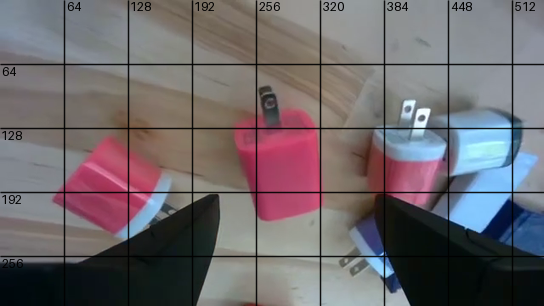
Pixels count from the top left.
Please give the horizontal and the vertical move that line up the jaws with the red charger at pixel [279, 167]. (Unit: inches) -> 0.3 in to the left, then 0.6 in up.
